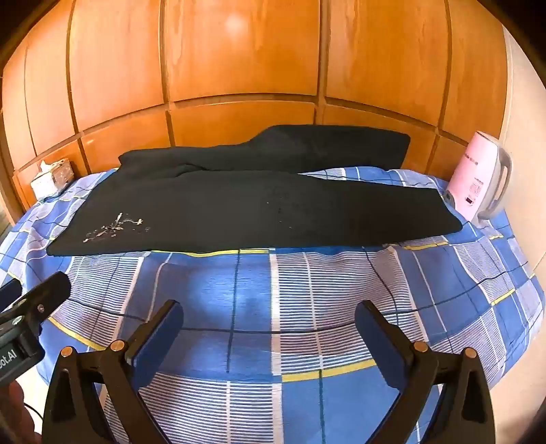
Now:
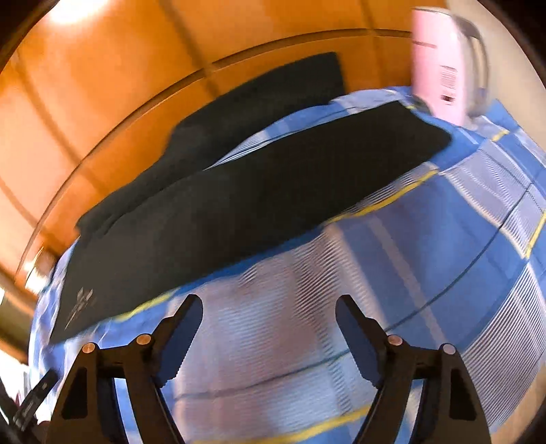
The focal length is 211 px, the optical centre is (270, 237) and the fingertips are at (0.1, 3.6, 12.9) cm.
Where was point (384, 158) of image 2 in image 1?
[420, 224]
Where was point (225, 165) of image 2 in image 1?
[317, 179]
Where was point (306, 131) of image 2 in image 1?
[374, 184]
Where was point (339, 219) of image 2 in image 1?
[393, 245]
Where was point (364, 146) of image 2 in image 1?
[410, 212]
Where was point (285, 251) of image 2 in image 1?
[360, 251]
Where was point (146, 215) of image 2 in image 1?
[234, 183]
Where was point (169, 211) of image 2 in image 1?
[264, 190]
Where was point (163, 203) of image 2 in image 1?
[255, 181]
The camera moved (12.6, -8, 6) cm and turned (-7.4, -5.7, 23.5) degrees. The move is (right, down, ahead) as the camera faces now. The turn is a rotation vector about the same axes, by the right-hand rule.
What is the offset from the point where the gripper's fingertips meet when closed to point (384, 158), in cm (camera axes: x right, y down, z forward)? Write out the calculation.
In image 1: (420, 224)
Lens distortion: too large to triangulate
Depth ≈ 20.8 cm
Right of the camera ≈ 13.3 cm
Down from the camera ≈ -9.2 cm
Offset = (right, down, depth) − fingertips = (13.3, -9.2, 20.8) − (0.1, 3.6, 12.9) = (13.2, -12.8, 7.9) cm
Is that point where the fingertips would close? no
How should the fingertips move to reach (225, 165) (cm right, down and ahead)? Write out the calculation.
In image 1: (317, 179)
Lens distortion: small
Without the rotation = (317, 179) rotated by (7.4, 5.7, -23.5) degrees = (307, 128)
Parallax in x = 307 − 225 = 82 px
Pixels from centre = 307 − 270 = 37 px
Depth = (focal length × move right − pixels from centre × move ahead) / parallax = (211 × 12.6 − 37 × 6) / 82 = (2658.6 − 222) / 82 = 2436.6 / 82 = 29.7 cm
Right of the camera ≈ -6.8 cm
Down from the camera ≈ -10.8 cm
Offset = (right, down, depth) − fingertips = (-6.8, -10.8, 29.7) − (0.1, 3.6, 12.9) = (-6.9, -14.4, 16.8) cm
Is that point where the fingertips would close? no
